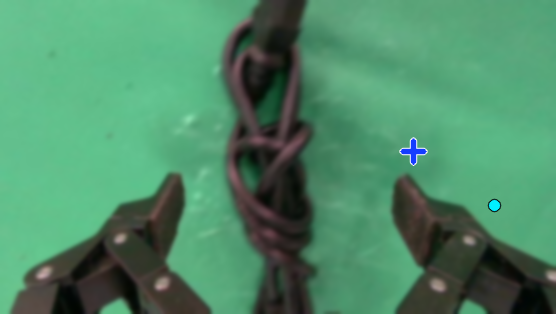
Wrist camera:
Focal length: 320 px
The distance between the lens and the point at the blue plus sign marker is 24.2 cm.
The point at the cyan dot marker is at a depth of 25.3 cm.
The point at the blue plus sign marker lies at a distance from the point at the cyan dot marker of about 7.6 cm.
